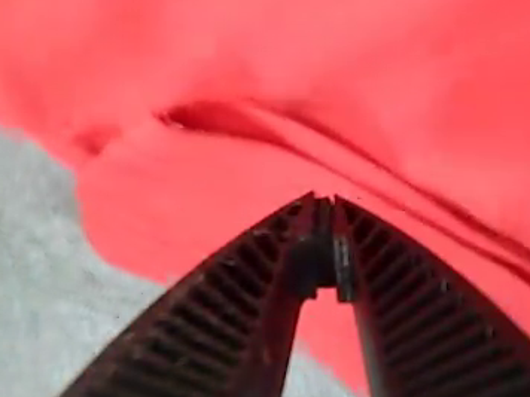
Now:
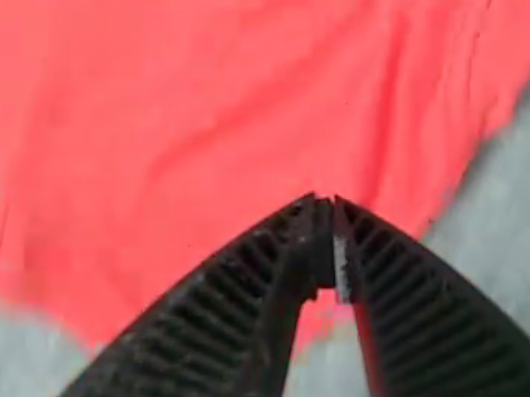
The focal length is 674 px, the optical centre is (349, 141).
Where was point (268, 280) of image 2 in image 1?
on the gripper
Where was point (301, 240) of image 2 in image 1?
on the gripper
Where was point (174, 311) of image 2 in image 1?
on the gripper
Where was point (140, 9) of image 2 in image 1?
out of view
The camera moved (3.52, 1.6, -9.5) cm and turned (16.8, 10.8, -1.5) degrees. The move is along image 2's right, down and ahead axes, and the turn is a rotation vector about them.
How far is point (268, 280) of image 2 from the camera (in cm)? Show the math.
In image 1: it moves with the camera, so can't triangulate
Depth by eye ~ 11.1 cm
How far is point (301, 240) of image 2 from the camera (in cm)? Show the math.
In image 1: it moves with the camera, so can't triangulate
Depth by eye ~ 11.9 cm
